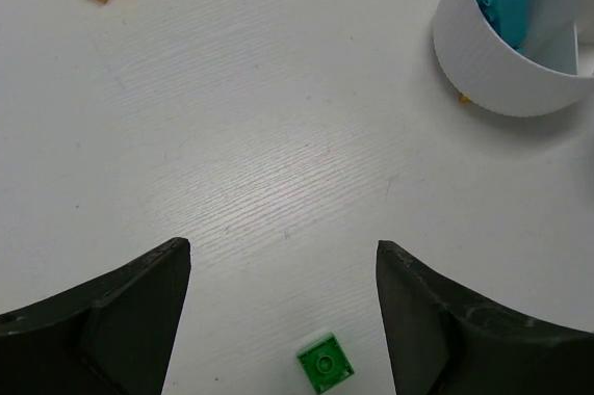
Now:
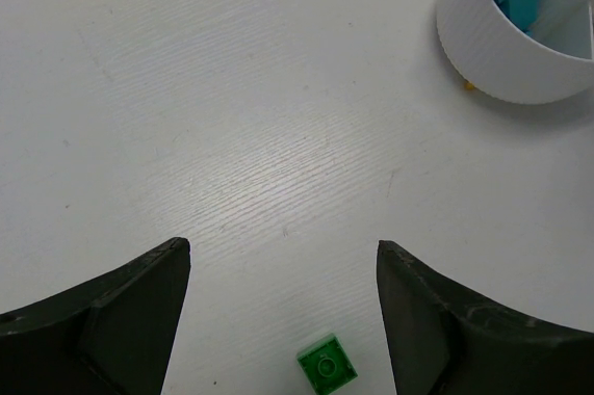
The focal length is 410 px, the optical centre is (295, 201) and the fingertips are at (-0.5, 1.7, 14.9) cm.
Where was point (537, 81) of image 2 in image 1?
[527, 95]
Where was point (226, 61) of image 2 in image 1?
[233, 71]
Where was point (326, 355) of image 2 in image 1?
[324, 353]
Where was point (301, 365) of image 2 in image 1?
[300, 362]
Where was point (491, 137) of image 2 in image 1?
[485, 147]
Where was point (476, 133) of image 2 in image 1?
[471, 143]
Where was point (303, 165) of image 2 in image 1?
[304, 171]
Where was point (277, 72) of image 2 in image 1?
[281, 82]
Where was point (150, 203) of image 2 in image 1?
[157, 204]
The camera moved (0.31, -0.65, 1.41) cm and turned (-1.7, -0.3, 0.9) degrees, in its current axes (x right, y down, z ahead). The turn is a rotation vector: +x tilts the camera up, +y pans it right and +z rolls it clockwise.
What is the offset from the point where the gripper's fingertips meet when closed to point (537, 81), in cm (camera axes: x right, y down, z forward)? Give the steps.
Match in image 1: (527, 95)
Lens distortion: small
Corrected for the turn = (527, 95) rotated by (1.7, 0.3, -0.9) degrees = (530, 78)
Parallax in x = 530 - 537 = -7 px, too small to triangulate
Depth by eye ≈ 28.3 cm
Right of the camera ≈ 16.9 cm
Down from the camera ≈ -8.4 cm
From the fingertips = (right, down, depth) - fingertips = (16.9, -8.4, 28.3) - (-0.5, 1.7, 14.9) = (17.4, -10.1, 13.4) cm
If I closed now, would that point be between the fingertips? no
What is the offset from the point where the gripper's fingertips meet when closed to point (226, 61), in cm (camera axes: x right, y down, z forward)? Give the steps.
Match in image 1: (233, 71)
Lens distortion: small
Corrected for the turn = (233, 71) rotated by (1.7, 0.3, -0.9) degrees = (232, 59)
Parallax in x = 232 - 226 = 6 px, too small to triangulate
Depth by eye ≈ 34.4 cm
Right of the camera = (x - centre x) · depth / focal length = (226 - 295) · 34.4 / 410 = -5.8 cm
Down from the camera = (y - centre y) · depth / focal length = (61 - 201) · 34.4 / 410 = -11.7 cm
From the fingertips = (right, down, depth) - fingertips = (-5.8, -11.7, 34.4) - (-0.5, 1.7, 14.9) = (-5.3, -13.4, 19.5) cm
If I closed now, would that point be between the fingertips? no
